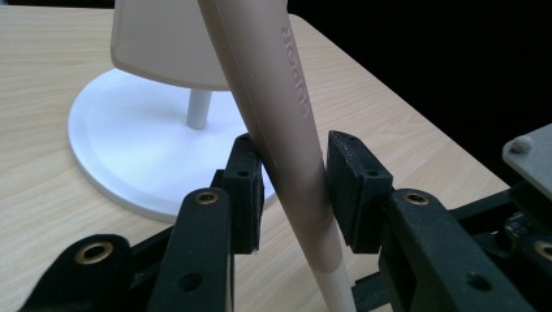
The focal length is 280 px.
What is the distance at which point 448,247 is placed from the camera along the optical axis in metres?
0.06

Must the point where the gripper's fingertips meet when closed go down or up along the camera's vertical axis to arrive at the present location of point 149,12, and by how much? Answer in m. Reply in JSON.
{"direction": "up", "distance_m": 0.082}

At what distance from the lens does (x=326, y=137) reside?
0.36 meters

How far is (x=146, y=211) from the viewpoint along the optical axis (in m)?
0.21

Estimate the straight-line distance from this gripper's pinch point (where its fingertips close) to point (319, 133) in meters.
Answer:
0.26

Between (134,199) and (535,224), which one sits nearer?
(535,224)

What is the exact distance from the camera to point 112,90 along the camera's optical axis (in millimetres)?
270

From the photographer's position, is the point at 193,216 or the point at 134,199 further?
the point at 134,199

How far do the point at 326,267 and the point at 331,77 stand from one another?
0.40 metres

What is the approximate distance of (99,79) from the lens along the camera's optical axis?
27.2 cm

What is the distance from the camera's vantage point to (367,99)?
1.553 feet

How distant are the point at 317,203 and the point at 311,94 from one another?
1.095 ft

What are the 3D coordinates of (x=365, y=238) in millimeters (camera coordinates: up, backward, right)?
(-26, -87, 28)

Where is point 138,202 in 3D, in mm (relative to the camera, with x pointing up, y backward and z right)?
(-34, -208, -101)

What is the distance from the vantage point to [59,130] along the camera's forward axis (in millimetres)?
236

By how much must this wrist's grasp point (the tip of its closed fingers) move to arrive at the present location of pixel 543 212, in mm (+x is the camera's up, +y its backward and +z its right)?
(-24, -17, 113)

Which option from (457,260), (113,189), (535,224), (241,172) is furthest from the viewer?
(113,189)

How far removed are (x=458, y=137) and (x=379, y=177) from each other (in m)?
1.26

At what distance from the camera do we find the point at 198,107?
0.26 m

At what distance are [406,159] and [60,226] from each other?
0.39 meters

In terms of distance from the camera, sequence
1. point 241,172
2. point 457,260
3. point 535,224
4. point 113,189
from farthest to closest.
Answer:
point 113,189
point 535,224
point 241,172
point 457,260

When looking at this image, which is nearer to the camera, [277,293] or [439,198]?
[277,293]

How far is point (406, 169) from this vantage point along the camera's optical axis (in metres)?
0.38

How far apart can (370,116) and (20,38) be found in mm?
439

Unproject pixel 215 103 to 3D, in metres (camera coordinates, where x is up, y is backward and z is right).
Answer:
(0.058, -0.312, -0.066)

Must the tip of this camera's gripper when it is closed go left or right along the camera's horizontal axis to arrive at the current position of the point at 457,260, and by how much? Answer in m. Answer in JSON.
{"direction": "right", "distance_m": 0.026}

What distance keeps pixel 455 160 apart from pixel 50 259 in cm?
50.3
